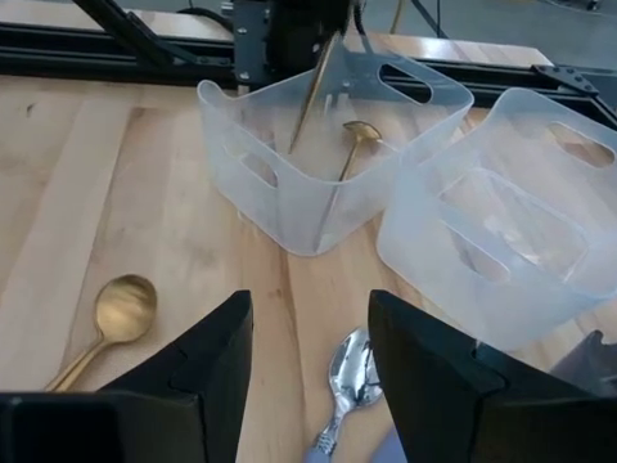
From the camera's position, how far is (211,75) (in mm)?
429

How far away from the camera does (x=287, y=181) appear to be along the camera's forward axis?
256 millimetres

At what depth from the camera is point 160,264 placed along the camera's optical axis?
0.281 meters

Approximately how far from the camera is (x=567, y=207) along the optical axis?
40.0cm

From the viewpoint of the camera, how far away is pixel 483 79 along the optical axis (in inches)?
21.20

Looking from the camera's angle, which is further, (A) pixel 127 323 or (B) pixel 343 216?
(B) pixel 343 216

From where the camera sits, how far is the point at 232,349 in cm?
7.4

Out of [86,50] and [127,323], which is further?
[86,50]

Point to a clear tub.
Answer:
(318, 153)

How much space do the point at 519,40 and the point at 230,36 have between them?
308.4 cm

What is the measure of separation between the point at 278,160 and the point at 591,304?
7.29 inches

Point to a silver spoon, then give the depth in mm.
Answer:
(347,373), 246 mm

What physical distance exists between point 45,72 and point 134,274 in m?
0.287

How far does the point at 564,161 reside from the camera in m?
0.376

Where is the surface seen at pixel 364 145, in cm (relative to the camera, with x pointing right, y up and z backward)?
(5.3, 8.3, -41.2)

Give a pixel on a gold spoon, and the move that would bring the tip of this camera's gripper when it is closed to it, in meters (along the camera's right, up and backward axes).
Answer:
(311, 95), offset (0.000, 0.146, -0.283)

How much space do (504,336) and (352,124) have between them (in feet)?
0.779

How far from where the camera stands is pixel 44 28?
0.420 m

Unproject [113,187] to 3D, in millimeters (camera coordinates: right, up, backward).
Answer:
(-155, 35, -320)
